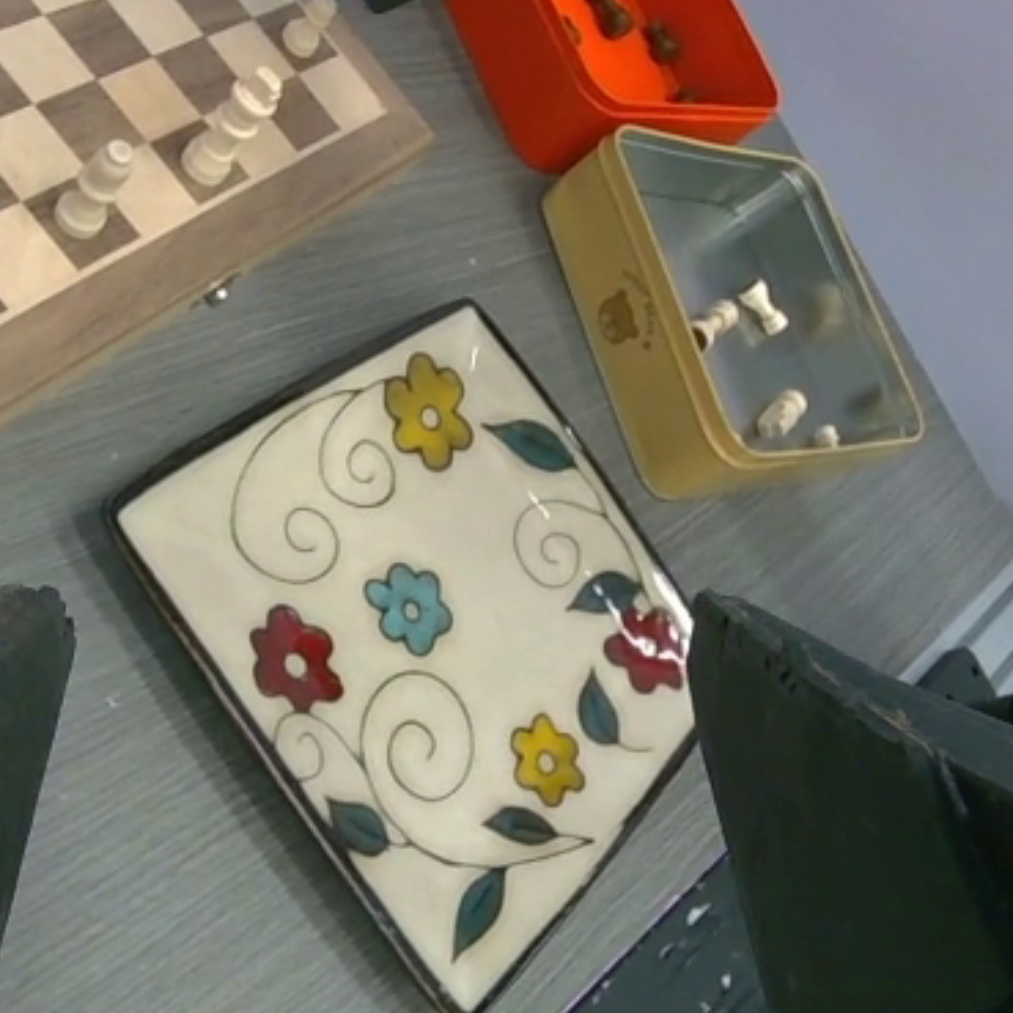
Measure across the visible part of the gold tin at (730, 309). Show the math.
Physical size ≈ 19.1 cm
Edge pixels: (663, 133), (794, 477)
Size in pixels = sqrt((794 - 663)^2 + (477 - 133)^2) = 368 px
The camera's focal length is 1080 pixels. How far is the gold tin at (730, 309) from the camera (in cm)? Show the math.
Distance = focal length * physical size / size in pixels = 1080 * 19.1 / 368 = 56.1 cm
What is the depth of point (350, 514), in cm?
40.7
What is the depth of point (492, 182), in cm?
54.9
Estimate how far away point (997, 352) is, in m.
0.759
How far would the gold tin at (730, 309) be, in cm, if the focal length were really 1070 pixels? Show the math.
Distance = focal length * physical size / size in pixels = 1070 * 19.1 / 368 = 55.5 cm
